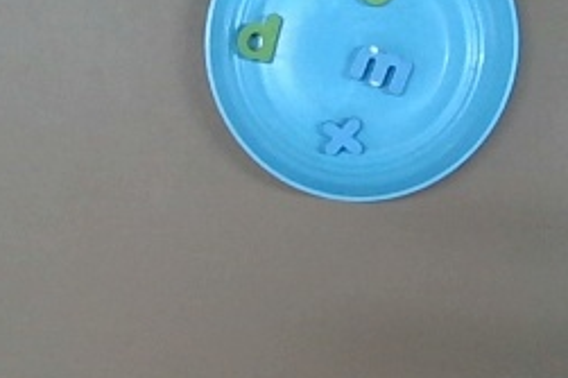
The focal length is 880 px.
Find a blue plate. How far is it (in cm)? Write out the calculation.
Position in the image: (363, 10)
Endpoints: (207, 43), (517, 43)
Size in the image = 517 - 207 = 310 px
Actual size: about 19.8 cm
Depth = focal length * actual size / size in the image = 880 * 19.8 / 310 = 56.2 cm
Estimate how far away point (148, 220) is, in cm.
60.3
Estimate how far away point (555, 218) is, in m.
0.597
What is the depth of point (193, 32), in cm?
58.6
